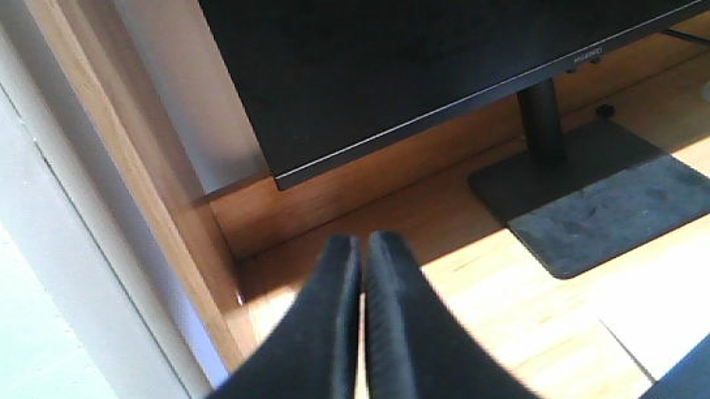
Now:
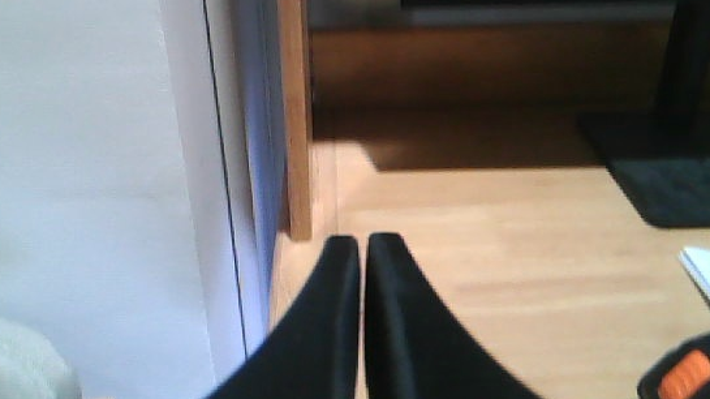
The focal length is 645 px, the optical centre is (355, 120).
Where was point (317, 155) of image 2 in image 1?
[253, 313]
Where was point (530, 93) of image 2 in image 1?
[423, 170]
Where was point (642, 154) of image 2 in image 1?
[532, 203]
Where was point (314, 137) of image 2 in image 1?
[245, 294]
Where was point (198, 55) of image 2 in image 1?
[109, 301]
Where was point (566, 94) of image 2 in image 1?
[453, 159]
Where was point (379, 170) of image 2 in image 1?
hidden
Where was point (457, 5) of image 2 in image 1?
[327, 166]
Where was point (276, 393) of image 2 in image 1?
on the gripper
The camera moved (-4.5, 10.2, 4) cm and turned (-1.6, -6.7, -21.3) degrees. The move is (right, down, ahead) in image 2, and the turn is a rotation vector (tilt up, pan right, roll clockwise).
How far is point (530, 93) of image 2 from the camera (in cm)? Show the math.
In image 1: (423, 170)
Lens distortion: small
Corrected for the turn = (423, 170) rotated by (1.6, 6.7, 21.3) degrees = (479, 189)
Disparity in y = 189 − 93 = 96 px
Pixels from centre = 189 − 120 = 69 px
Depth = (focal length × move down − pixels from centre × move ahead) ÷ disparity = (645 × 10.2 − 69 × 4) ÷ 96 = (6579 − 276) ÷ 96 = 6303 ÷ 96 = 65.7 cm
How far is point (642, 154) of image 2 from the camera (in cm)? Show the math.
In image 1: (532, 203)
Lens distortion: small
Corrected for the turn = (532, 203) rotated by (1.6, 6.7, 21.3) degrees = (572, 262)
Disparity in y = 262 − 154 = 108 px
Pixels from centre = 262 − 120 = 142 px
Depth = (focal length × move down − pixels from centre × move ahead) ÷ disparity = (645 × 10.2 − 142 × 4) ÷ 108 = (6579 − 568) ÷ 108 = 6011 ÷ 108 = 55.7 cm
